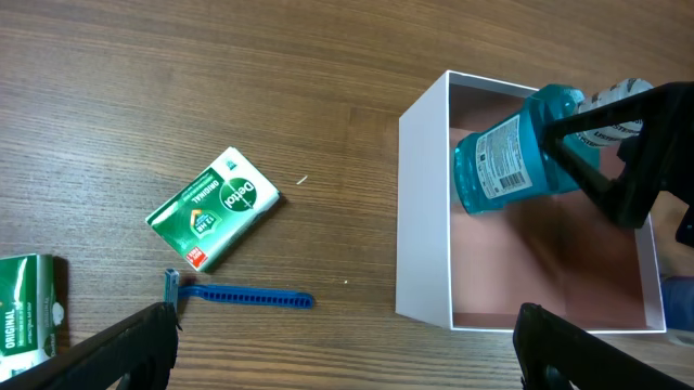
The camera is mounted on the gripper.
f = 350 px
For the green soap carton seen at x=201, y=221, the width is 5 cm.
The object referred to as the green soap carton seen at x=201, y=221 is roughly 8 cm long.
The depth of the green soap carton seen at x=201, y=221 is 26 cm.
